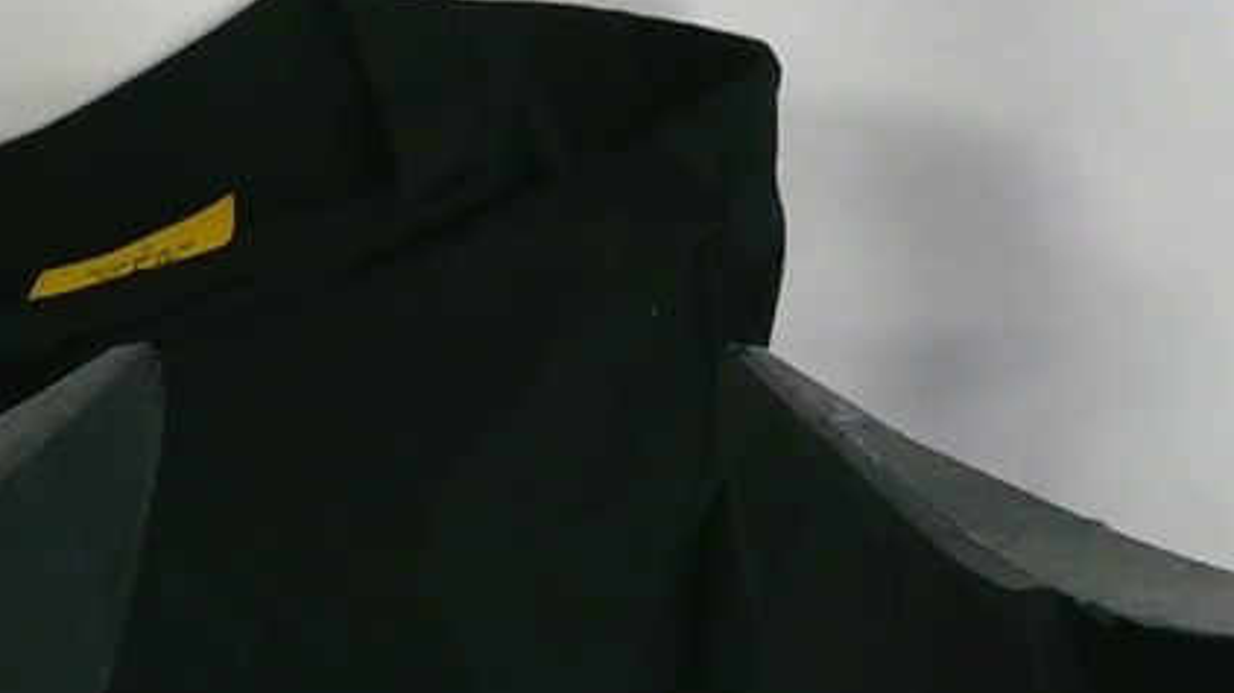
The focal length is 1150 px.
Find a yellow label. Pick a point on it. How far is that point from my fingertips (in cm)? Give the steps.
Where the fingertips would meet: at (435, 373), depth: about 14.9 cm
Yellow label: at (133, 252), depth: about 25.6 cm
Forward = object depth - fingertip depth = 25.6 - 14.9 = 10.7 cm
Right of the fingertips: about -6.9 cm
Down from the fingertips: about -1.4 cm
Total distance = sqrt(forward^2 + right^2 + down^2) = sqrt(10.7^2 + (-6.9)^2 + (-1.4)^2) = 12.8 cm
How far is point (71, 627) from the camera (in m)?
0.12
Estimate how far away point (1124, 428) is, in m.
0.41
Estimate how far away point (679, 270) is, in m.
0.32
